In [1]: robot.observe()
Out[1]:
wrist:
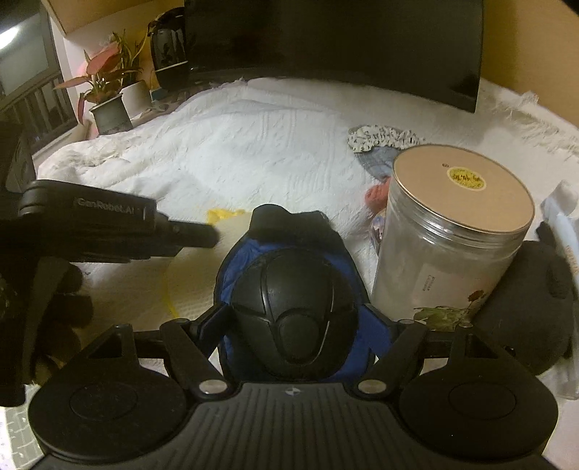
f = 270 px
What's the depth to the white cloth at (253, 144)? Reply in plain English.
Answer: Close to 27.7 cm.
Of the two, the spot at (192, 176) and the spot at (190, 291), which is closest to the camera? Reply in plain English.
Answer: Should be the spot at (190, 291).
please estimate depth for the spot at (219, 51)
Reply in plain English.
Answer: That's 46.1 cm.
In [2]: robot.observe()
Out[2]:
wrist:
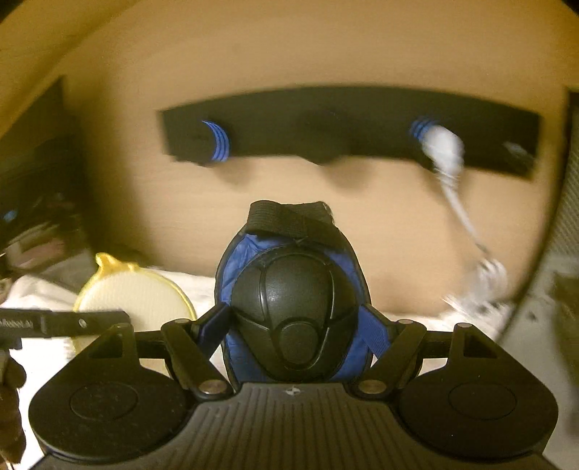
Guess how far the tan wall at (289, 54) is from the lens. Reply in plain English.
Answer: About 22.3 cm from the camera.
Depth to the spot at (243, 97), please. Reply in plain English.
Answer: Its depth is about 25.4 cm.
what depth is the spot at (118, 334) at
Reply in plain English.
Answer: The camera is 7.3 cm from the spot at (118, 334).
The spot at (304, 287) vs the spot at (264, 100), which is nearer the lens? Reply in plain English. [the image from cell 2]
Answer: The nearer one is the spot at (304, 287).
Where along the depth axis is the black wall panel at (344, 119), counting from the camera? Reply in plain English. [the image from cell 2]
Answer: Somewhere near 23.8 cm.
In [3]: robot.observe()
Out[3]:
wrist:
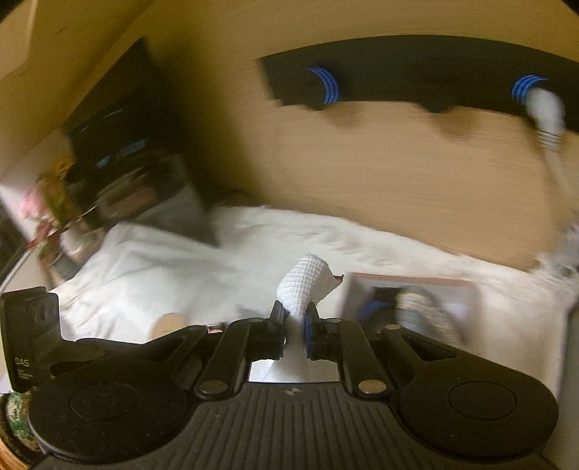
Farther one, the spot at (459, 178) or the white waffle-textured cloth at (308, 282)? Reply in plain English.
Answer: Probably the spot at (459, 178).
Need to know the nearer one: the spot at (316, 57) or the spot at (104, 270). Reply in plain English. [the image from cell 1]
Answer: The spot at (104, 270), by the look of it.
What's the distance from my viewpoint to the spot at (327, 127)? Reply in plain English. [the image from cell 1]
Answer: Close to 26.9 cm.
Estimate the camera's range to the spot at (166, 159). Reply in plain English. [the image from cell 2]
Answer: It's 34.2 cm away.
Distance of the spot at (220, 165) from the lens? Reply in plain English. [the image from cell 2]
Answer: Around 32.2 cm.
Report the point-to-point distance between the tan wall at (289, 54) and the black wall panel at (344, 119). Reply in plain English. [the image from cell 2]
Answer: Approximately 9.1 cm.
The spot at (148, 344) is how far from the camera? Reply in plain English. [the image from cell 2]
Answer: Maybe 7.5 cm.
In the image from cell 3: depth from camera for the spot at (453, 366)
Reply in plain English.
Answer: It's 5.9 cm away.
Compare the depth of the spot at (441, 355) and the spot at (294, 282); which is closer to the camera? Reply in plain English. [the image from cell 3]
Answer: Going with the spot at (441, 355).
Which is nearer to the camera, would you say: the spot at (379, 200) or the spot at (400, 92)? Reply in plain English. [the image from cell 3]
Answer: The spot at (400, 92) is closer to the camera.
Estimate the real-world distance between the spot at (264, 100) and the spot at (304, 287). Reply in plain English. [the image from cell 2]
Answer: roughly 22.1 cm
